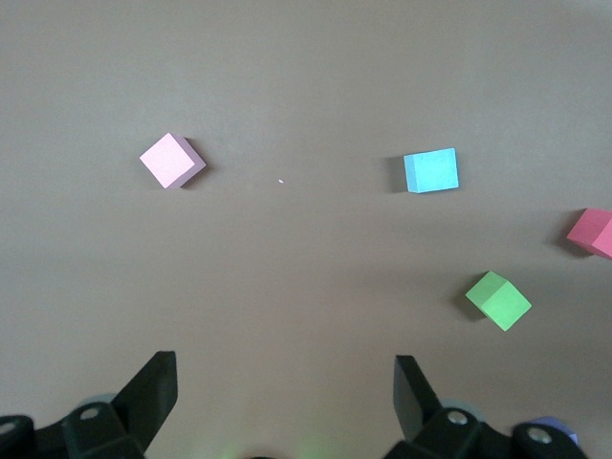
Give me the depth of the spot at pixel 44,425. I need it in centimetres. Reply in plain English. The distance from the camera to the spot at pixel 44,425 is 69.3 centimetres.
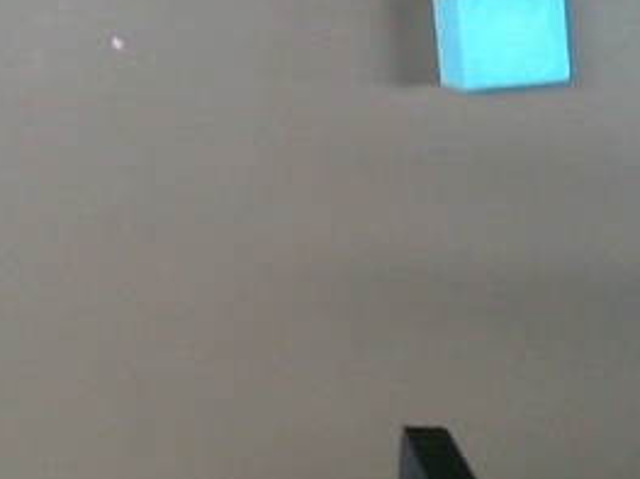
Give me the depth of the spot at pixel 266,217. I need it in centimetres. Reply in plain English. The distance from the camera to the spot at pixel 266,217 is 63.2 centimetres.
